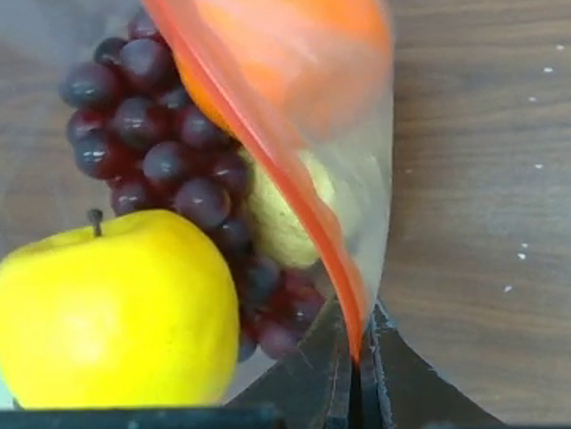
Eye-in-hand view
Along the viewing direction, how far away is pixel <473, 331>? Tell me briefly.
Maybe 34.4 centimeters.
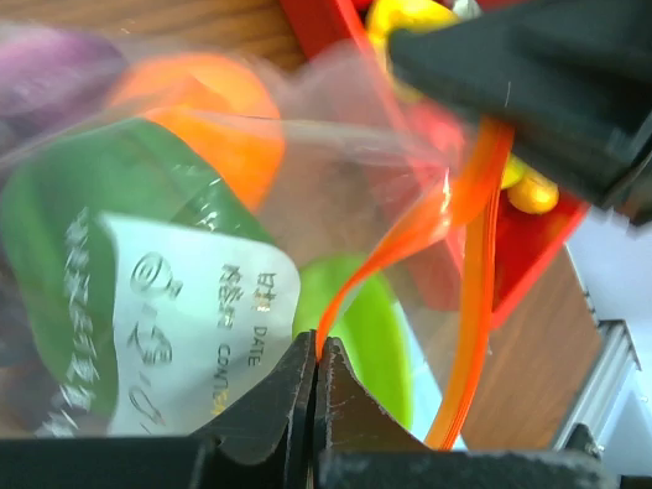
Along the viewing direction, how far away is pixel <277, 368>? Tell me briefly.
Maybe 11.2 centimeters.
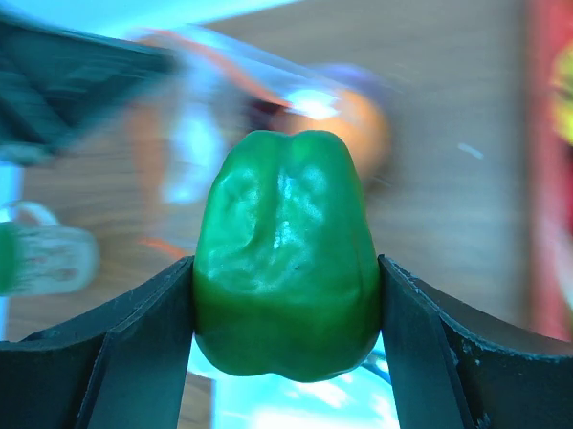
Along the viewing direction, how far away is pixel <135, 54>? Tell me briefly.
Maybe 21.3 centimeters.
